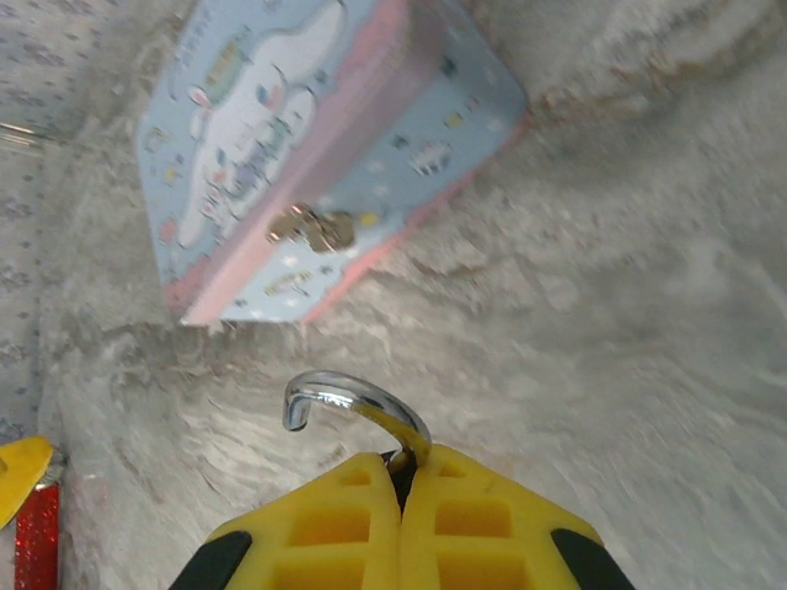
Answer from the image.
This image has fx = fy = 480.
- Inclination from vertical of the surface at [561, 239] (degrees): 90°
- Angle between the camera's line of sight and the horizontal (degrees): 47°
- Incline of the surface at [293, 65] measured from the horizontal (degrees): 1°
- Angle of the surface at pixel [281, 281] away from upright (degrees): 3°
